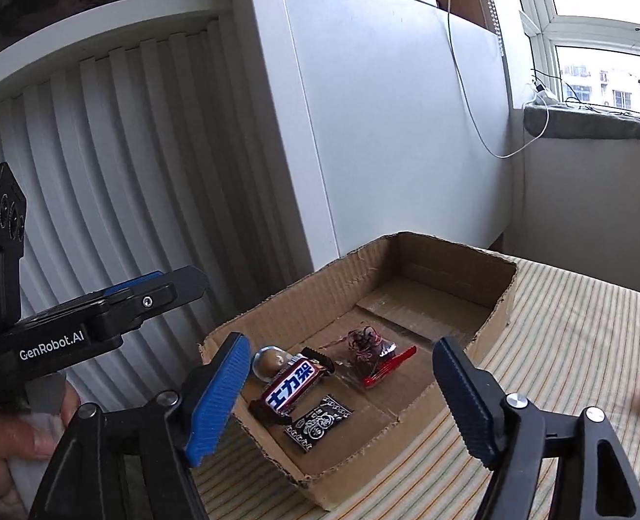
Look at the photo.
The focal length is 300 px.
Seen from the camera, the surface at (x=436, y=111) lies at a depth of 38.1 cm.
The range from the camera to the surface at (x=385, y=425) is 19.2 cm.
Between the surface at (x=249, y=292) and the surface at (x=85, y=288), the one that lies farther from the camera is the surface at (x=249, y=292).
The distance from the camera to the surface at (x=210, y=171) is 33.8 cm.
Looking at the surface at (x=374, y=518) and the surface at (x=401, y=374), the camera sits closer to the surface at (x=374, y=518).
